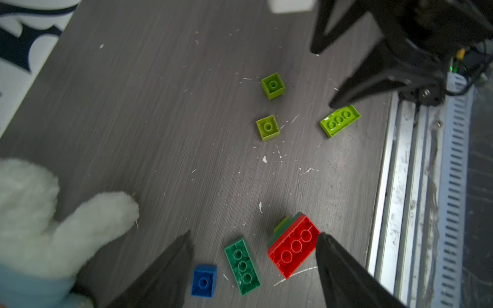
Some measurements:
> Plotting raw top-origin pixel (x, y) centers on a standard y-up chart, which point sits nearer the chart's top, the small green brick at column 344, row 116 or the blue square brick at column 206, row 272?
The blue square brick.
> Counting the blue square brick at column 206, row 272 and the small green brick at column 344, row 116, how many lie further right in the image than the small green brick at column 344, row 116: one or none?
None.
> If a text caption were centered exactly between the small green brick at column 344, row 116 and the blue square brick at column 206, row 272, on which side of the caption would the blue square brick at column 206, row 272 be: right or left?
Left.
